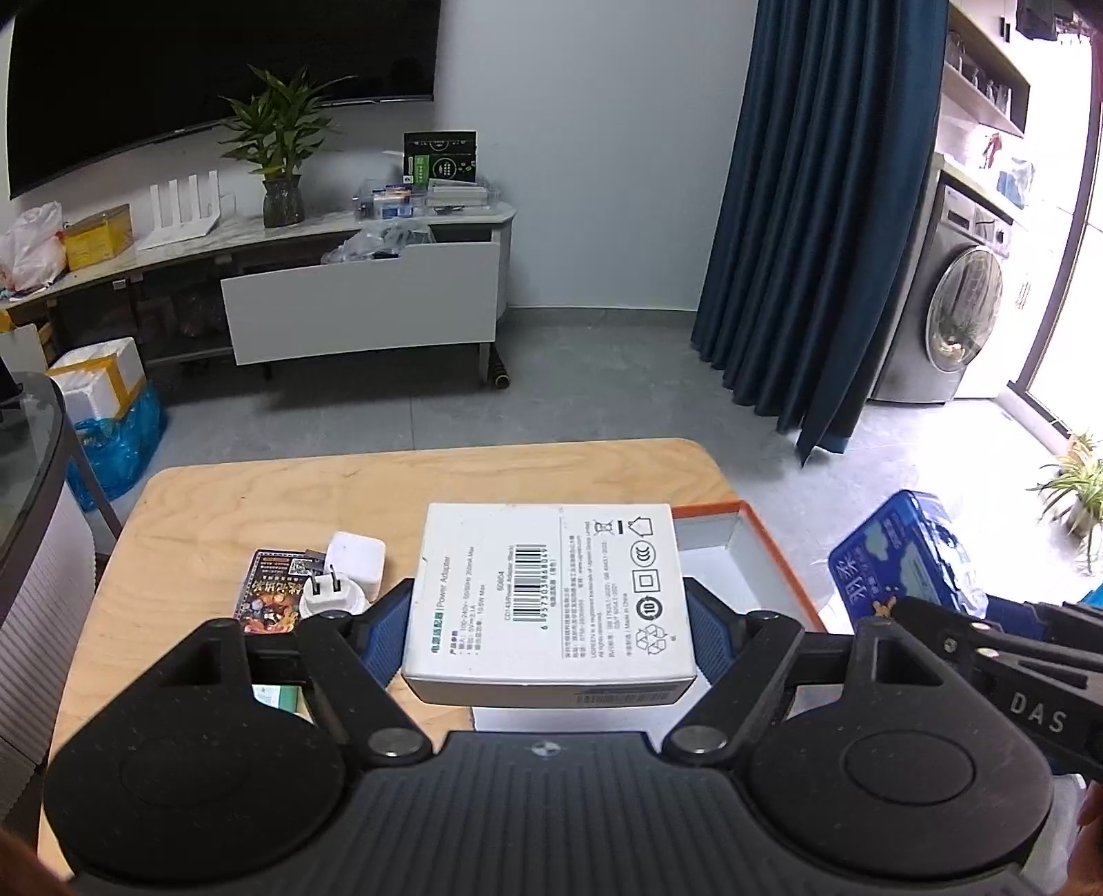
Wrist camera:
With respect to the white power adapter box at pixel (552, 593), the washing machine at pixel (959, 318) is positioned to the right in the frame.
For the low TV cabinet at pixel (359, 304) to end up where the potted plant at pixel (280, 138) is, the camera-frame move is 22.1 cm to the left, 41.4 cm up and 10.8 cm back.
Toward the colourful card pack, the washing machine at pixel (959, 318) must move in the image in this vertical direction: down.
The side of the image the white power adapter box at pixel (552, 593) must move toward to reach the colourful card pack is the left.
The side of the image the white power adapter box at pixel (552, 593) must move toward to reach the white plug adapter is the left.
